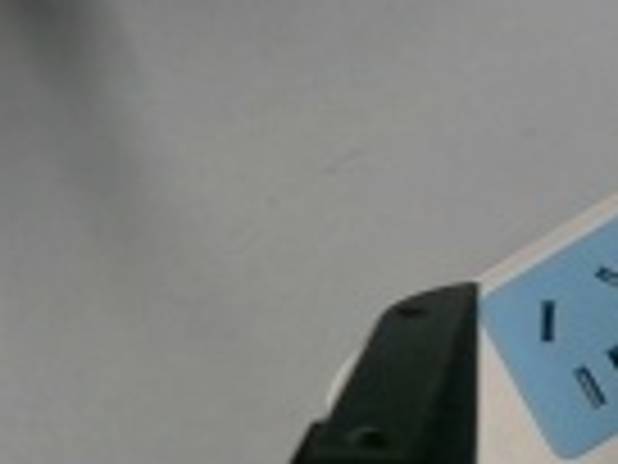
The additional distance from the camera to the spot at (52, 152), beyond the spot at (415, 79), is 43 millimetres.
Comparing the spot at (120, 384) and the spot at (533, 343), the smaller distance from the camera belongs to the spot at (533, 343).
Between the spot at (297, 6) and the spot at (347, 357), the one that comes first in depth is the spot at (347, 357).
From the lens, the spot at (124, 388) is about 238 millimetres away.
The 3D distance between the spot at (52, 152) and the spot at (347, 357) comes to 111 millimetres.
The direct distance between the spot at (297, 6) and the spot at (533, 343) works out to 135 millimetres.
